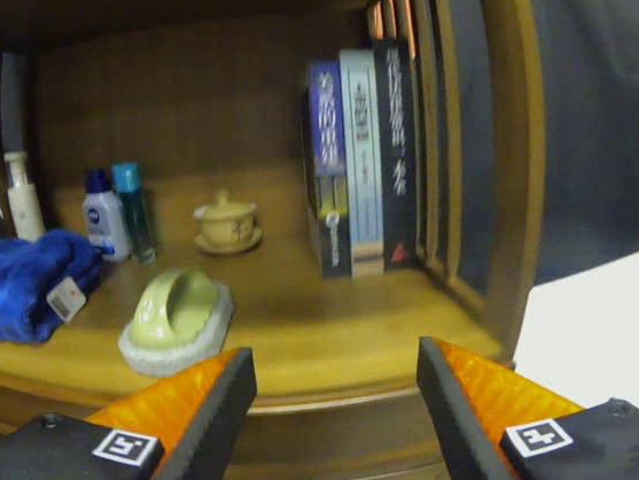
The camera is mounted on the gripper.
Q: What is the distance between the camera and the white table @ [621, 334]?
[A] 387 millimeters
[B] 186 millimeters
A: [A]
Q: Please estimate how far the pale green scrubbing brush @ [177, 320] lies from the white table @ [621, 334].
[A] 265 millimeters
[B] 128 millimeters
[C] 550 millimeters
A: [C]
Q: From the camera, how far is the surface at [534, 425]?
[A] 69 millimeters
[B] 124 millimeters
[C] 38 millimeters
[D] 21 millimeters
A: [A]
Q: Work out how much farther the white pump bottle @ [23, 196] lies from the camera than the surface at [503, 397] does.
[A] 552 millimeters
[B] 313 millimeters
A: [B]
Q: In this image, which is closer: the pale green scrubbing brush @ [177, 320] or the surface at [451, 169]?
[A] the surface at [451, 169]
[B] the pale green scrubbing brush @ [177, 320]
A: [B]
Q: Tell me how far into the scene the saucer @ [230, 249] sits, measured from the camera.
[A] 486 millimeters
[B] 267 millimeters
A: [A]
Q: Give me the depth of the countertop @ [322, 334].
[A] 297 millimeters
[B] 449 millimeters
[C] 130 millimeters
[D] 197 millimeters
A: [A]
